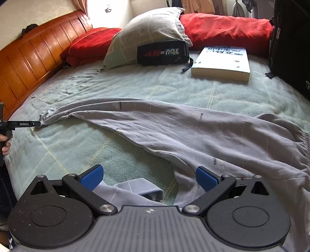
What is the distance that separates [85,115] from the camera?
368 millimetres

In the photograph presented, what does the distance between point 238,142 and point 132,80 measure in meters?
0.393

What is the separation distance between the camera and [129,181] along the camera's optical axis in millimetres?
198

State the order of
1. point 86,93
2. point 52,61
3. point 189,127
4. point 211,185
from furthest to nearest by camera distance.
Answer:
point 52,61
point 86,93
point 189,127
point 211,185

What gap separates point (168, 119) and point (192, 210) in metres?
0.240

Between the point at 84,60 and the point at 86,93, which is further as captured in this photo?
the point at 84,60

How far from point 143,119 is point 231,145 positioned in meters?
0.183

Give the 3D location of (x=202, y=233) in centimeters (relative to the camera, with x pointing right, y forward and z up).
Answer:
(1.9, 4.1, -3.7)

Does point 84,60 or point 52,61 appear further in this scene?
point 52,61

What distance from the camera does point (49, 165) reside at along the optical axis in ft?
0.938

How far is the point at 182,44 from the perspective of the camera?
45.2 centimetres

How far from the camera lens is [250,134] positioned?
20.6cm

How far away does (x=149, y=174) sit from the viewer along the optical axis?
22.1 centimetres

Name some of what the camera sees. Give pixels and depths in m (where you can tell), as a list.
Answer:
- brown wooden headboard (33, 64)
- grey pillow (147, 31): 0.523 m
- big bed (174, 91): 0.365 m
- black pouch (163, 53): 0.493 m
- grey pants (203, 131): 0.244 m
- book (221, 62): 0.385 m

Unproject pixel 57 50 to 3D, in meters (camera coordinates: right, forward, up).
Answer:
(-0.896, 1.002, 0.795)

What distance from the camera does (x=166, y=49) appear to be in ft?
1.580

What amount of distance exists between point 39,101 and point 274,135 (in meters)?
1.000

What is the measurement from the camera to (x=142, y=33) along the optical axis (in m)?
0.535
